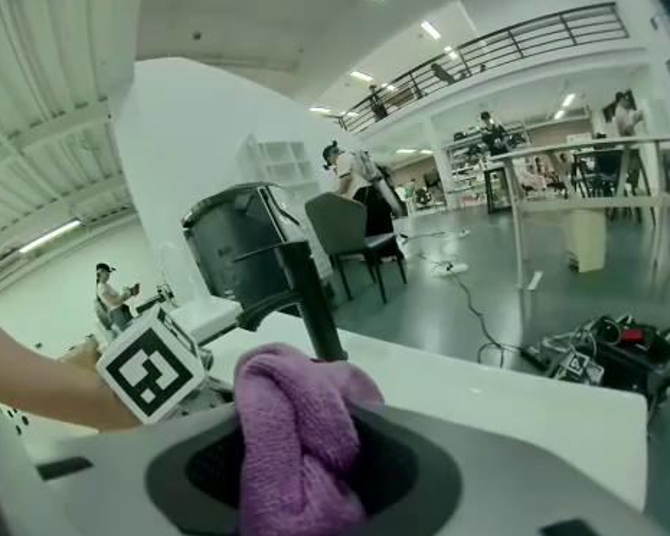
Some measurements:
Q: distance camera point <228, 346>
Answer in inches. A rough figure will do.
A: Roughly 17 in.
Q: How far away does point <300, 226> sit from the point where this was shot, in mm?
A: That's 1556 mm.
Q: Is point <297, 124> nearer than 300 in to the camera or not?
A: yep
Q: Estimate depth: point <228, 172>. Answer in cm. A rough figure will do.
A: Somewhere near 211 cm.
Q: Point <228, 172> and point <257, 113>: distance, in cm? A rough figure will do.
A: I'd say 112 cm.
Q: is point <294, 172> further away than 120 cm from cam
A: yep
